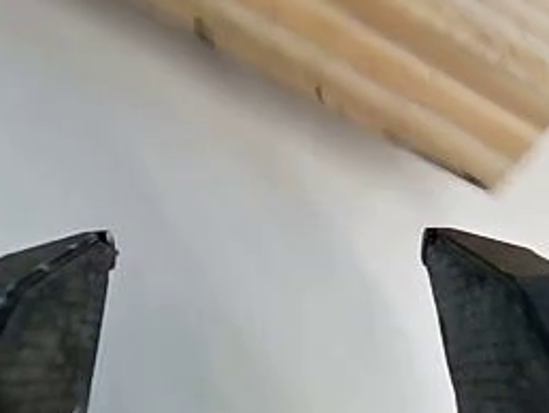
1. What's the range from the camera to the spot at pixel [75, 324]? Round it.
about 8cm
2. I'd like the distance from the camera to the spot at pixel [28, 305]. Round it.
about 7cm
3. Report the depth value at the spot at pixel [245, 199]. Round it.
about 14cm
